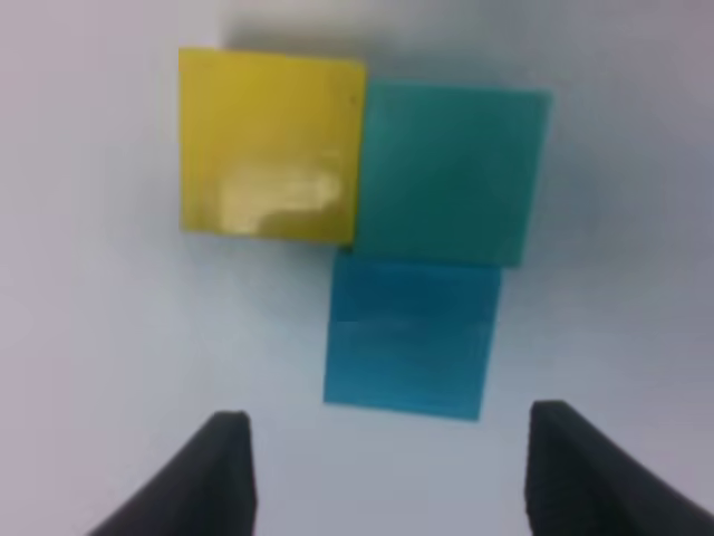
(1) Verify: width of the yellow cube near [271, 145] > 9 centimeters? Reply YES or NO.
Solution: NO.
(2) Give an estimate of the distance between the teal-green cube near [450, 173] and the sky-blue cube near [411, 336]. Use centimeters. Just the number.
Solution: 3.9
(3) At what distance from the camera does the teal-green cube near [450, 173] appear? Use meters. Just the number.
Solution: 0.148
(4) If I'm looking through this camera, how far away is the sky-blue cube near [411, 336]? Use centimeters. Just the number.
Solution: 15.9
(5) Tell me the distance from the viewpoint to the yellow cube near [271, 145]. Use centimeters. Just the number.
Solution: 14.7
